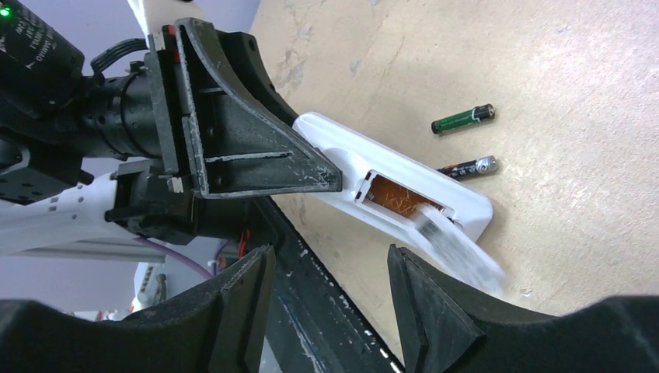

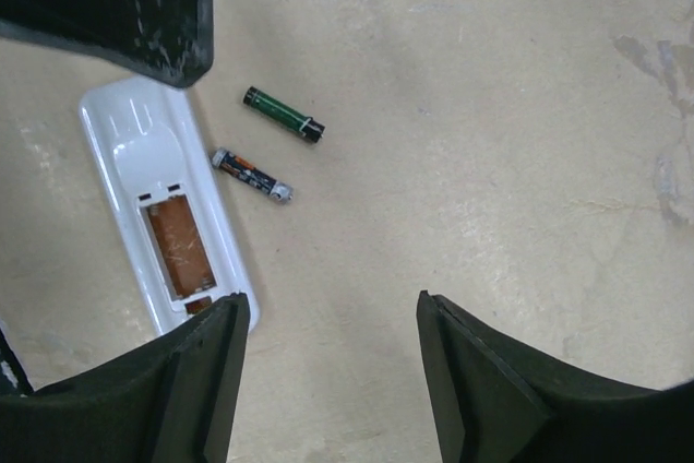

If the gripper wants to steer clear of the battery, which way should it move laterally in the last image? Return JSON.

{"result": "right"}

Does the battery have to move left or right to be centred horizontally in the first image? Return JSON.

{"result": "left"}

